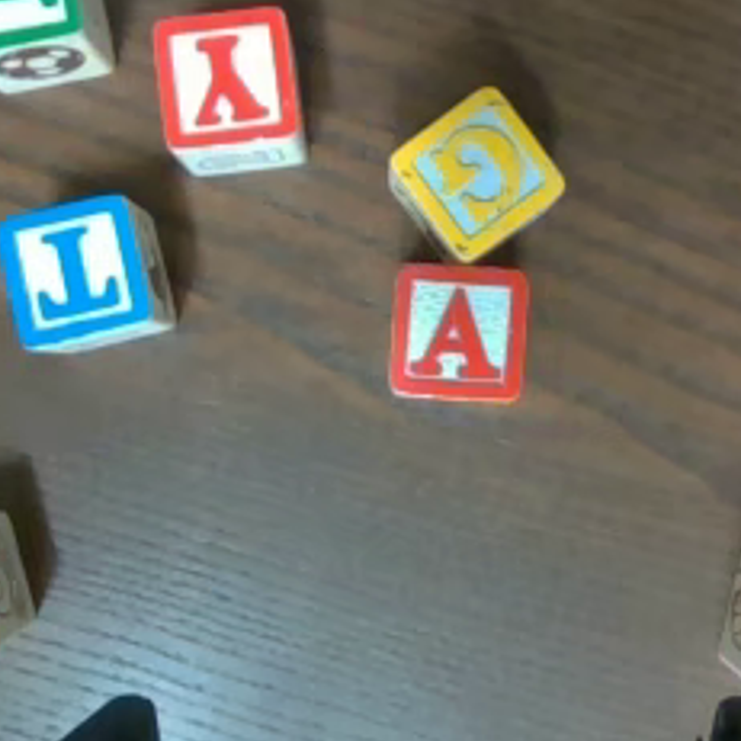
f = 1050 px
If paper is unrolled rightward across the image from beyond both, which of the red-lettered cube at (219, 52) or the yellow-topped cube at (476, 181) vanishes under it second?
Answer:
The yellow-topped cube
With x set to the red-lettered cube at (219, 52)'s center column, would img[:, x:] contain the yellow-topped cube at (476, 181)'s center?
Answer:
Yes
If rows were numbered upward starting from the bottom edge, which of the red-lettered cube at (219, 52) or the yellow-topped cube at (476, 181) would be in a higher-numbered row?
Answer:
The red-lettered cube
